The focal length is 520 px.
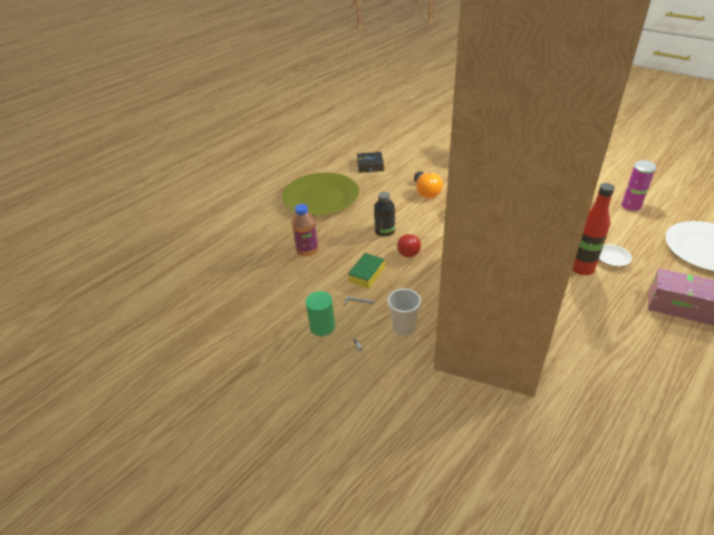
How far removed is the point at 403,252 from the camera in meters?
1.30

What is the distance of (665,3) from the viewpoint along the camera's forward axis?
2003 millimetres

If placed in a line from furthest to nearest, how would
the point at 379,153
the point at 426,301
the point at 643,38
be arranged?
the point at 643,38 > the point at 379,153 > the point at 426,301

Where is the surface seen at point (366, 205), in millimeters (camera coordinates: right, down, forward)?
(28, -181, 1513)

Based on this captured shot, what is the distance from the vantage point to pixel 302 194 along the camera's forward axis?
1.57 m

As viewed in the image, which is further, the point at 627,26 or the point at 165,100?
the point at 165,100

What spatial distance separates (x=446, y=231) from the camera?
0.82 m

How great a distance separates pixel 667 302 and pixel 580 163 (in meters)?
0.62

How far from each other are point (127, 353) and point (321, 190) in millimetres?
733

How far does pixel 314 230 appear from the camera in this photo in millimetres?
1315

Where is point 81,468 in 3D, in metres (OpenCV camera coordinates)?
(-0.495, 0.362, 0.933)

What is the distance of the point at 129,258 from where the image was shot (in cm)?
138.5

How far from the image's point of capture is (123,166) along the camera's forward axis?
176.4cm

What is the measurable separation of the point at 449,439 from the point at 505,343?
0.662ft

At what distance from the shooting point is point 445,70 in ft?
7.42

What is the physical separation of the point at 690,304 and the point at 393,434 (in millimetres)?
693

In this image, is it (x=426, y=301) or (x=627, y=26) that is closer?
(x=627, y=26)
